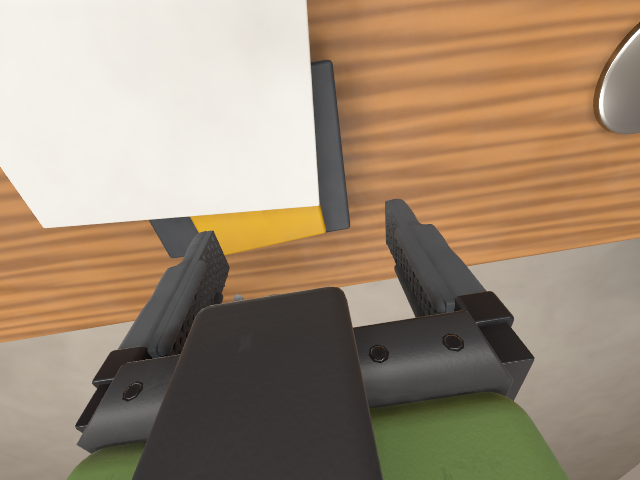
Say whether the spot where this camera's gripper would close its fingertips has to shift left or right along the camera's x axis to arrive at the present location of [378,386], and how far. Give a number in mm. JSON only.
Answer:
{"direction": "right", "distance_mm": 23}

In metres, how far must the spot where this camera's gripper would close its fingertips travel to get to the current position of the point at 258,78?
0.15

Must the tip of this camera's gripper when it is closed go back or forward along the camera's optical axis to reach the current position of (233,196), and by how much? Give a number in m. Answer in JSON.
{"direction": "forward", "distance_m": 0.113}

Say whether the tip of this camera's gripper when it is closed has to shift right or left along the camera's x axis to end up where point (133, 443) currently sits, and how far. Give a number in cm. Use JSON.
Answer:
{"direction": "left", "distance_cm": 3.1}

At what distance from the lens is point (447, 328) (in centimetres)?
6.8

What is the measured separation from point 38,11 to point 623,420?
476.3cm

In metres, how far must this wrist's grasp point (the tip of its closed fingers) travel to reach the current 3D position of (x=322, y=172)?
0.14

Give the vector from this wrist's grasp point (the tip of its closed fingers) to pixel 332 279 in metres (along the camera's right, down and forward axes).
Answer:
(0.029, 0.063, 0.265)

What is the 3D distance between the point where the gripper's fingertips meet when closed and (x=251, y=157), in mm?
131

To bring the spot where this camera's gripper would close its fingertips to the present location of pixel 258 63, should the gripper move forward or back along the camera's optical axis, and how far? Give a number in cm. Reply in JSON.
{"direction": "forward", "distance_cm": 5.5}

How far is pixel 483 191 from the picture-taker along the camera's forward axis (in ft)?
1.18

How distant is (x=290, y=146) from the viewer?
0.25 meters

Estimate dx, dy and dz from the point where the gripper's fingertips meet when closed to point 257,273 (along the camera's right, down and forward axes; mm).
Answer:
(-83, 52, 248)

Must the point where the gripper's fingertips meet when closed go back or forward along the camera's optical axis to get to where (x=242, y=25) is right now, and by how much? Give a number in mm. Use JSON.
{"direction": "forward", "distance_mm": 42}

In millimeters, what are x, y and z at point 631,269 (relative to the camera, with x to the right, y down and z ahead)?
(1871, 177, 1645)

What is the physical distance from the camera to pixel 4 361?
1701mm

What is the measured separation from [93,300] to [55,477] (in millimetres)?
3858

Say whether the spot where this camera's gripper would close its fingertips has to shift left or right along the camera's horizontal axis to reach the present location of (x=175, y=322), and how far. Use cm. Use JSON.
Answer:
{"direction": "left", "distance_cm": 4.3}

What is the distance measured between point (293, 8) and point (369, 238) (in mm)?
266

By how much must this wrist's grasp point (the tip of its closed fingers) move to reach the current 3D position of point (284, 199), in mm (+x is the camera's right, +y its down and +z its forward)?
(-26, -39, 119)
